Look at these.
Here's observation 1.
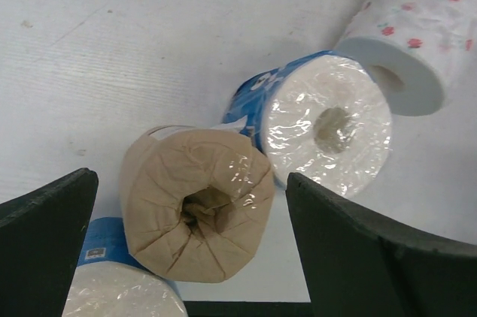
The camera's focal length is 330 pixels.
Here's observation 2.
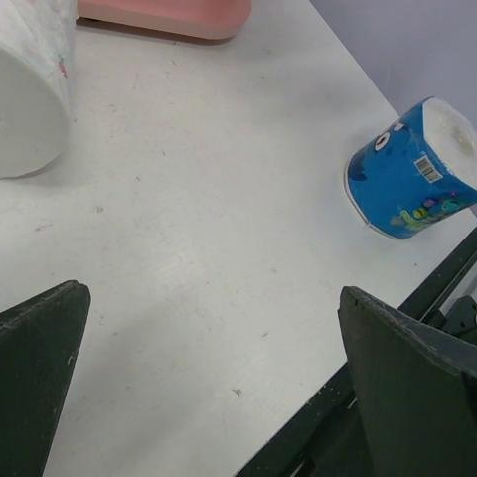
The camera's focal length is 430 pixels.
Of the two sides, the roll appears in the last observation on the right.
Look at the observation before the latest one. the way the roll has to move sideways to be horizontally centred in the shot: left.
